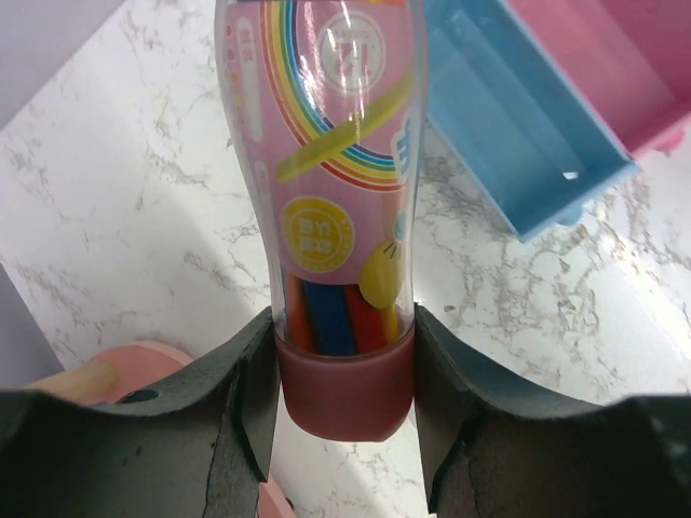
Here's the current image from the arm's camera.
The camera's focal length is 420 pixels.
the surface at (673, 365) or the pink glue-stick tube @ (337, 205) nearer to camera
Answer:
the pink glue-stick tube @ (337, 205)
the surface at (178, 153) or the surface at (296, 262) nearer to camera
Answer:
the surface at (296, 262)
the surface at (199, 154) or the surface at (585, 229) nearer to camera
Answer:
the surface at (585, 229)
